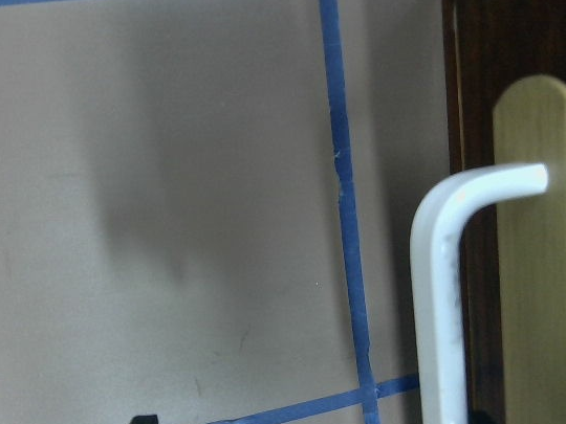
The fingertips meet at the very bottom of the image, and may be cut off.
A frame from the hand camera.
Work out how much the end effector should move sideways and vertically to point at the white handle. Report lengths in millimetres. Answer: The move is 49mm to the right and 75mm up.
